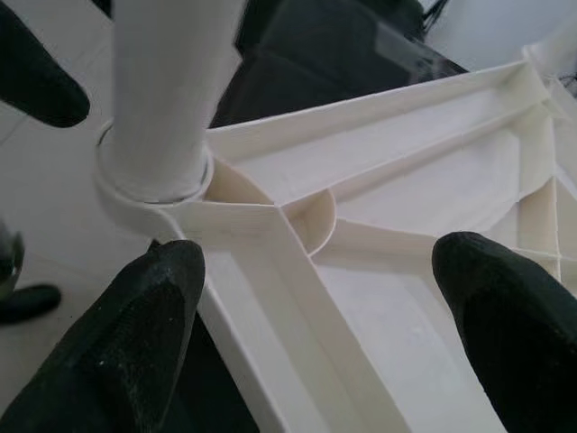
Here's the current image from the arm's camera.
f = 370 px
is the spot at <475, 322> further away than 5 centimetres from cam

Yes

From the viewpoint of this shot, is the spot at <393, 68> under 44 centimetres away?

Yes

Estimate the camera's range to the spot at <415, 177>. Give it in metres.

0.246

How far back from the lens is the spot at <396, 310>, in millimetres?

187

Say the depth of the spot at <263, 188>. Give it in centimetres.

18.0

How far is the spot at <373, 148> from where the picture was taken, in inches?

9.2

